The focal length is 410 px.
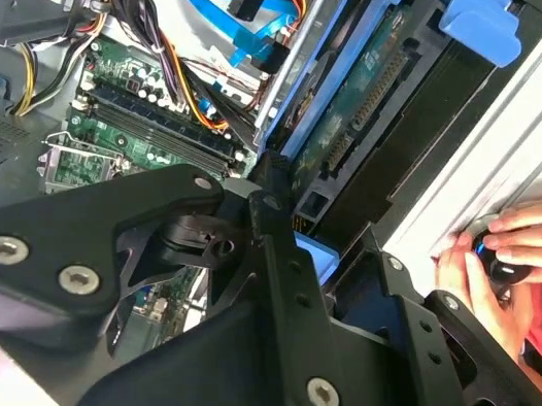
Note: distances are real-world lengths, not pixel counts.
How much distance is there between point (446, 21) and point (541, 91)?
36.3 centimetres

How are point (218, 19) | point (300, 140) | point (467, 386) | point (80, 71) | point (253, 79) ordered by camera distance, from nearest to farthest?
1. point (467, 386)
2. point (300, 140)
3. point (218, 19)
4. point (253, 79)
5. point (80, 71)

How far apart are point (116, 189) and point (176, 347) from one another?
4.0 centimetres

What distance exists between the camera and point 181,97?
1.121 feet

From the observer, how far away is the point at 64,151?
40.0cm

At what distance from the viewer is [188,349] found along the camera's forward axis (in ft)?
0.22

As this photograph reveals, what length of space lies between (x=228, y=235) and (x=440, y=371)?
0.06m

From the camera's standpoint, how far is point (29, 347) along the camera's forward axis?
0.205 ft

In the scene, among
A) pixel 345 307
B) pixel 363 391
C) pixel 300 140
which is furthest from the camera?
pixel 300 140

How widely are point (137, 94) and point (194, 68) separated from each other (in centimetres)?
7.3

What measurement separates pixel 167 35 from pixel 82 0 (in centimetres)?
9.6

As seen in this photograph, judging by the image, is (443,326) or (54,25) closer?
(443,326)

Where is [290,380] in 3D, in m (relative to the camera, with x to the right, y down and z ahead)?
(0.003, 0.027, 0.061)

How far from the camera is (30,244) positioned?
6.7cm

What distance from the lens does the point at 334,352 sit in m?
0.07

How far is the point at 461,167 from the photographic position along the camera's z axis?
0.42m

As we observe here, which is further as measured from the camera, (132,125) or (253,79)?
(132,125)

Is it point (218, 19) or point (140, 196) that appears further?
point (218, 19)

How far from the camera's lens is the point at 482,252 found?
422mm

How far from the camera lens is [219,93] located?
1.071 feet

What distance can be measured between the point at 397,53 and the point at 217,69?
232 mm

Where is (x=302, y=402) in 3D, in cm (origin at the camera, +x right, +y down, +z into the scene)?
(0.5, 2.9, 5.9)

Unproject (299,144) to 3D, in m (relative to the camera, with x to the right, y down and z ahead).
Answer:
(0.010, -0.021, 0.150)
